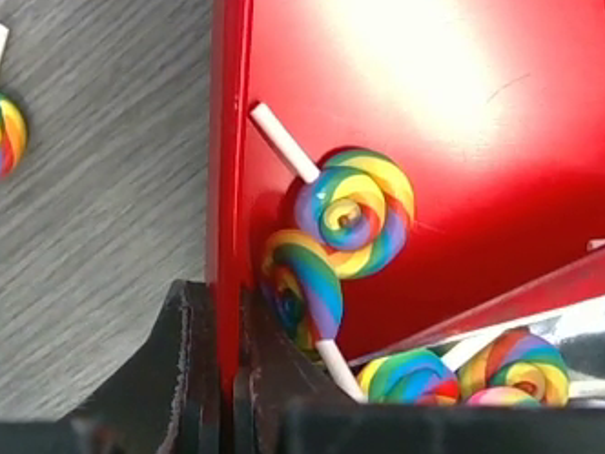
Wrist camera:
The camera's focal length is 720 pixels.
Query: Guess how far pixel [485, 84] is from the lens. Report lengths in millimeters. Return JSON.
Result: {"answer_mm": 154}
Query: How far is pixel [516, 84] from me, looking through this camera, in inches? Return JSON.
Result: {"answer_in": 6.1}
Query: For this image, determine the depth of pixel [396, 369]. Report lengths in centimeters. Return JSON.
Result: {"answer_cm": 15.5}
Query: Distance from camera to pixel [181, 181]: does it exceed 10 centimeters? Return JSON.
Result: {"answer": true}
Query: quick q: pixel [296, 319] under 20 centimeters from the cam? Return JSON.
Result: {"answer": true}
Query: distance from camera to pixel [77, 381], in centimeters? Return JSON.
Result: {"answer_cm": 19.3}
